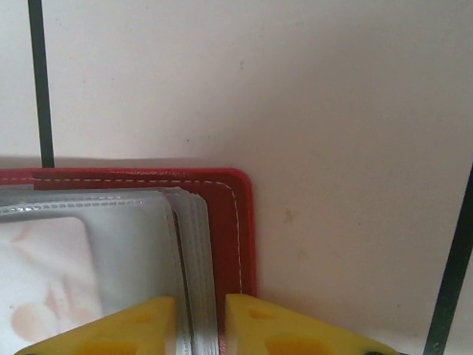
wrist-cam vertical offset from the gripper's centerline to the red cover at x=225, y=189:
31 mm up
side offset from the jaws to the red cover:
6 mm right
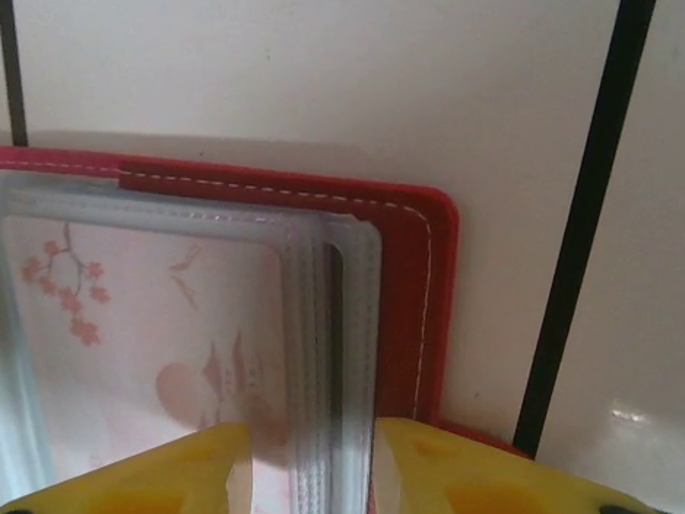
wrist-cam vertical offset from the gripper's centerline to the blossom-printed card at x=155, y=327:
15 mm up
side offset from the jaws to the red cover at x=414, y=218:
15 mm right
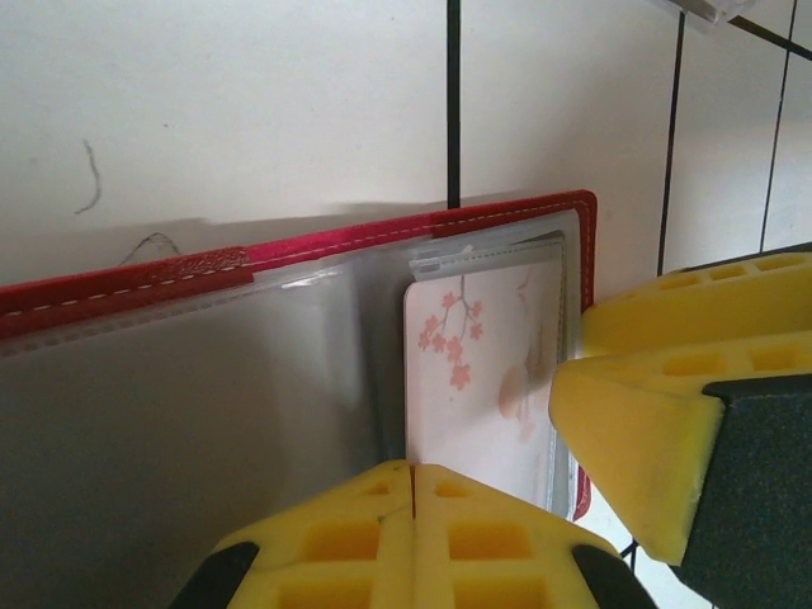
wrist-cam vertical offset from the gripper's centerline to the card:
17 mm up
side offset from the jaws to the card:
17 mm right
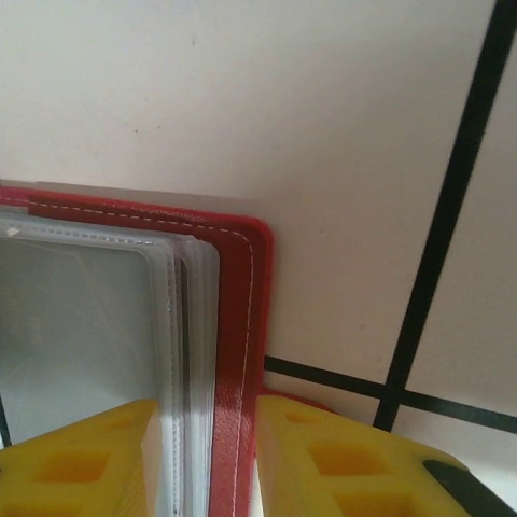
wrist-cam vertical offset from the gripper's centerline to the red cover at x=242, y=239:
38 mm up
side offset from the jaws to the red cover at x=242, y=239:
7 mm right
